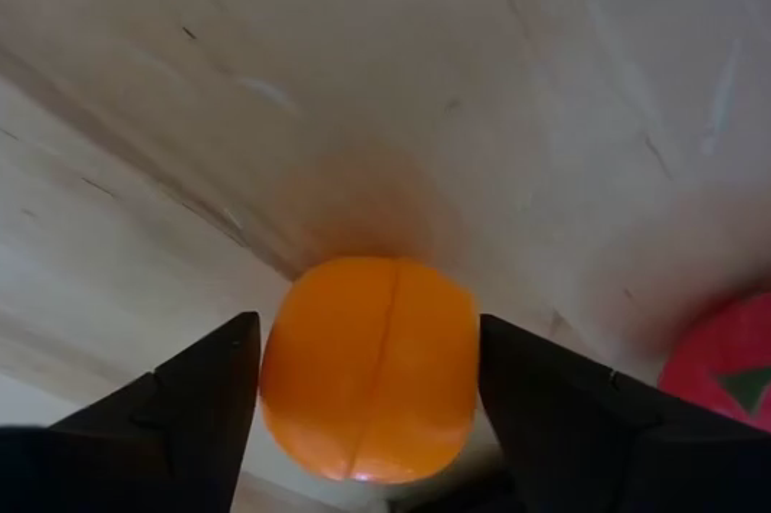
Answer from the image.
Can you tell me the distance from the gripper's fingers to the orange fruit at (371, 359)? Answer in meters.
Approximately 0.015 meters.
